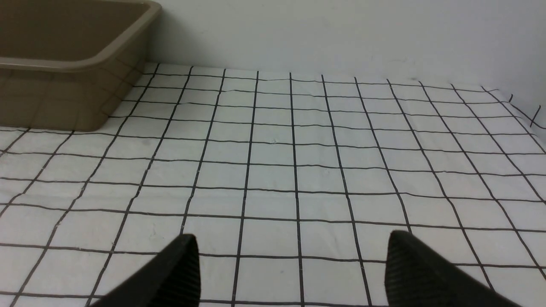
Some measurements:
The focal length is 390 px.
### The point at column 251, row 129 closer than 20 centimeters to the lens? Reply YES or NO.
NO

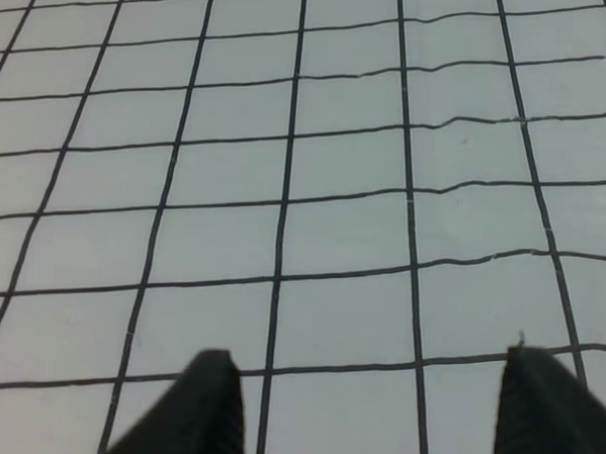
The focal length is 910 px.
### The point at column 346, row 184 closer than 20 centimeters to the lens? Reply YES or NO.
NO

